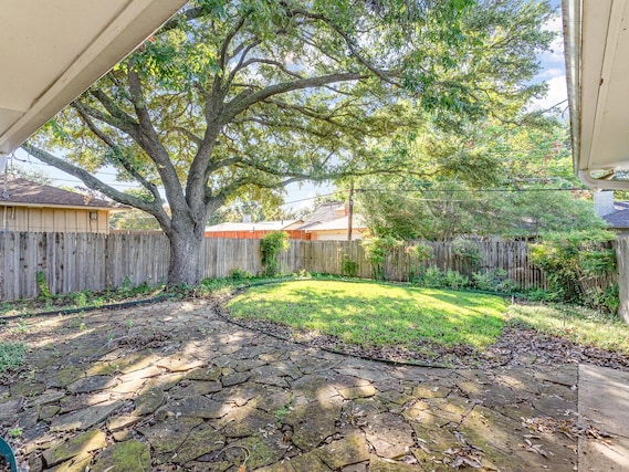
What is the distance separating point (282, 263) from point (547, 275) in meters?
8.49

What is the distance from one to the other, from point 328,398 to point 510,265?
338 inches

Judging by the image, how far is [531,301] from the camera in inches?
313

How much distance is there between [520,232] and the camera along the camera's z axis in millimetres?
13716

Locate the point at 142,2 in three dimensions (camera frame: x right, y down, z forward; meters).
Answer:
(-0.59, -0.80, 1.10)

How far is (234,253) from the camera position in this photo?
1127 centimetres

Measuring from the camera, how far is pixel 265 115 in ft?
28.3

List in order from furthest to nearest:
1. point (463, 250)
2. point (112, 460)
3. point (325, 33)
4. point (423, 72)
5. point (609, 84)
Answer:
1. point (463, 250)
2. point (325, 33)
3. point (423, 72)
4. point (112, 460)
5. point (609, 84)

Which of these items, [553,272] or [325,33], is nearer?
[325,33]

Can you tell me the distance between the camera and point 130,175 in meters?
7.86

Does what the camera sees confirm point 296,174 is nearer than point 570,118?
No

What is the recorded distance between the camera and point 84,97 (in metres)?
6.15

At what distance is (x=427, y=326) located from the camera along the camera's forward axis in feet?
17.3

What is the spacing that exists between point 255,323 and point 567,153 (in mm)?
16759

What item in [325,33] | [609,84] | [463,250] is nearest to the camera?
[609,84]

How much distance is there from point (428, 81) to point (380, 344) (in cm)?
381

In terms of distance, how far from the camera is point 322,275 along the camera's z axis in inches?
503

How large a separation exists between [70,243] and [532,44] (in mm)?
10650

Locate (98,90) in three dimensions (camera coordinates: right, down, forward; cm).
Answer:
(-413, -279, 615)

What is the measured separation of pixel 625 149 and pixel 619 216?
46.3 ft

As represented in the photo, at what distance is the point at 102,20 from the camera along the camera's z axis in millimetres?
1236

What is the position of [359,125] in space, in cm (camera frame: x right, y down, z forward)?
(112, -275, 809)

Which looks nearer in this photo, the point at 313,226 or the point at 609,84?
the point at 609,84
